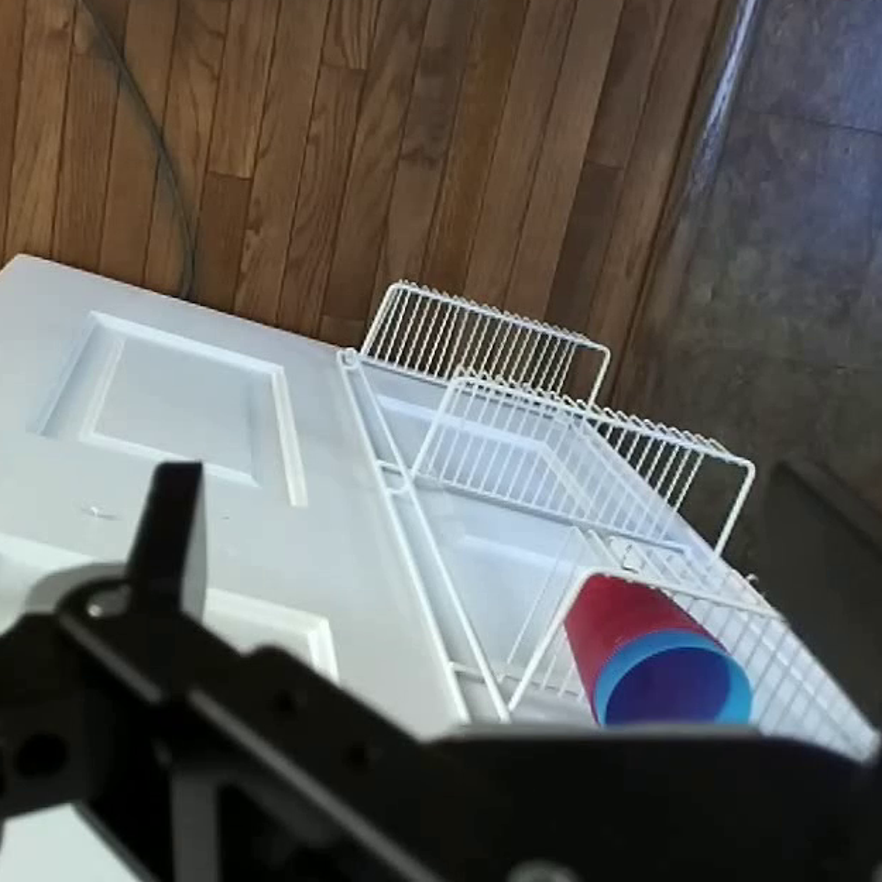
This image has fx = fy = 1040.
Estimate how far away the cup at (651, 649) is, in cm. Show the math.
Real span ~ 8.0 cm
Opposite edges: (572, 651), (723, 648)
Apparent span = sqrt((723 - 572)**2 + (651 - 648)**2) = 151 px
Distance = focal length * real span / apparent span = 1040 * 8.0 / 151 = 55.1 cm
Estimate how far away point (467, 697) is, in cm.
60.4
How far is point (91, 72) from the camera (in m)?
1.199
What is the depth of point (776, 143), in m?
1.266
